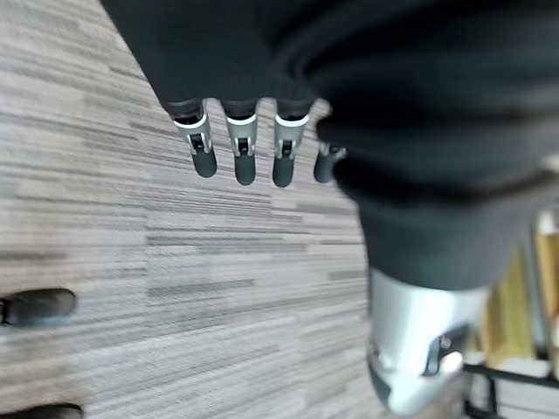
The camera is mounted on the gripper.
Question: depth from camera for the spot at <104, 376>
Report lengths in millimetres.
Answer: That's 507 mm.

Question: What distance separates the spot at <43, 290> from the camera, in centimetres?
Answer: 47.3 cm or so.

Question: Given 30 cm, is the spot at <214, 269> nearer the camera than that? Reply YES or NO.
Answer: NO

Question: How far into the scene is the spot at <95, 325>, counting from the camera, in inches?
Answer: Depth: 20.1 in.

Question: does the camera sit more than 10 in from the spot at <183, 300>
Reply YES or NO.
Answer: YES

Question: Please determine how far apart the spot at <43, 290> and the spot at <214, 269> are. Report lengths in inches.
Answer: Close to 12.3 in.

